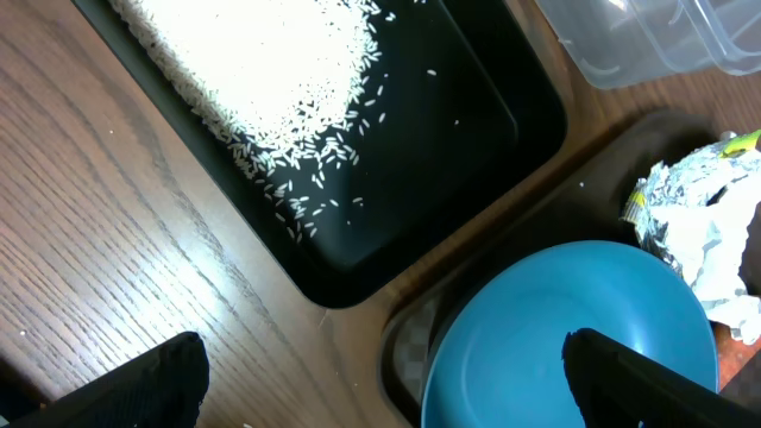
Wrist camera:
Prompt: How far would the fingers have to move in a straight line to touch the black tray at (436, 168)? Answer in mm.
Response: 176mm

